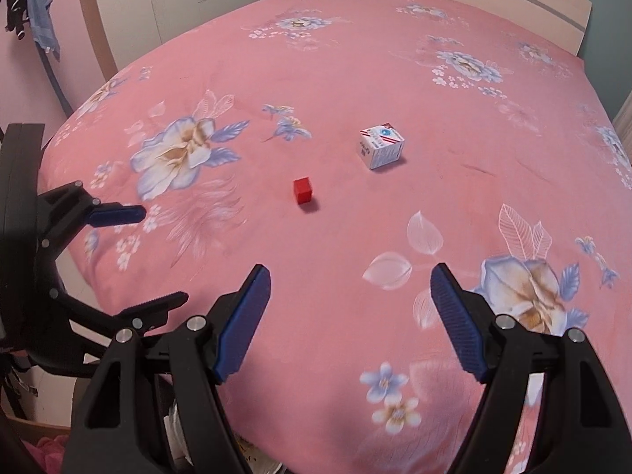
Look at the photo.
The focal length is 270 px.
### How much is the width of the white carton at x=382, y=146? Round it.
Approximately 7 cm

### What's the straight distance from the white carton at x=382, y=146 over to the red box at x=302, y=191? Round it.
Approximately 13 cm

